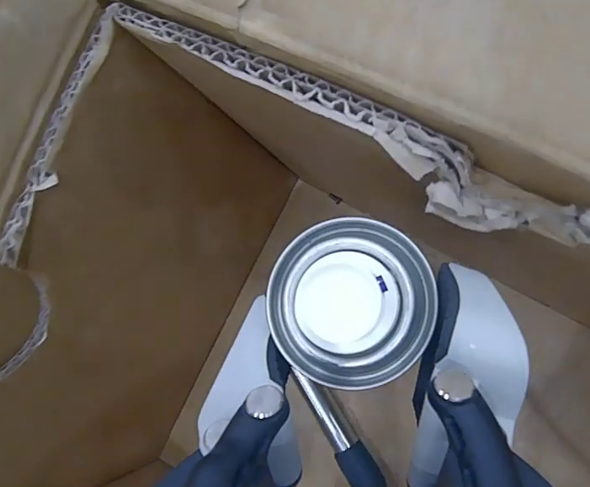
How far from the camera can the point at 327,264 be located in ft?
0.324

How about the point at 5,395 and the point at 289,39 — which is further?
the point at 5,395

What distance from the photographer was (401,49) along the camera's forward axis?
0.297 ft

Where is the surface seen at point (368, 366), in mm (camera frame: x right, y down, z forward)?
(17, 30, 96)

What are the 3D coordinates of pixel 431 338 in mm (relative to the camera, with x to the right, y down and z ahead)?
(34, 25, 98)

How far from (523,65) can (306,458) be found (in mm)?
247

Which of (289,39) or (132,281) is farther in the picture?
(132,281)

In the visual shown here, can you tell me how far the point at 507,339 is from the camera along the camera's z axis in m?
0.088

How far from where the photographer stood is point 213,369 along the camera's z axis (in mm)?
284

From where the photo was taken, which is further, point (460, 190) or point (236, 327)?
point (236, 327)

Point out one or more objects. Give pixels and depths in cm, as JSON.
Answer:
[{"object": "rod", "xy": [358, 465], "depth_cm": 22.0}, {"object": "can", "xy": [353, 305], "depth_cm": 9.5}]

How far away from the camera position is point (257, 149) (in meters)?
0.223

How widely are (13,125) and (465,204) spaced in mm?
135

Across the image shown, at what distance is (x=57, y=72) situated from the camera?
0.459 feet

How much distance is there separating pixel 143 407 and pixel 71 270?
0.379 ft

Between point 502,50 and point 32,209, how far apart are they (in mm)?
148

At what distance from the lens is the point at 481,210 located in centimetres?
9.7

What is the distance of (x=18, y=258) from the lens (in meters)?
0.153
